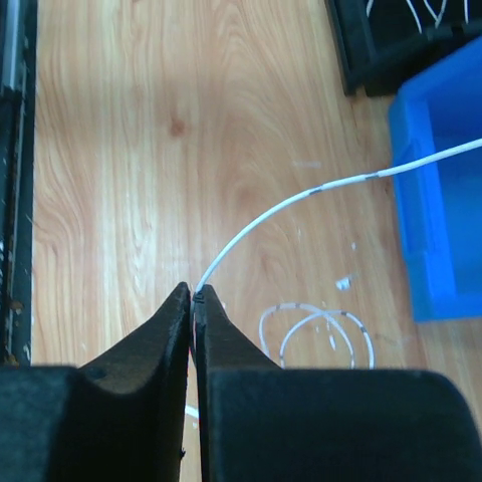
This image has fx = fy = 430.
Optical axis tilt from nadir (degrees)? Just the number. 14
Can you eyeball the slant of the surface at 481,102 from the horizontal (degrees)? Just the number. 88
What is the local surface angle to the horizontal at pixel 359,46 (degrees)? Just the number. 53
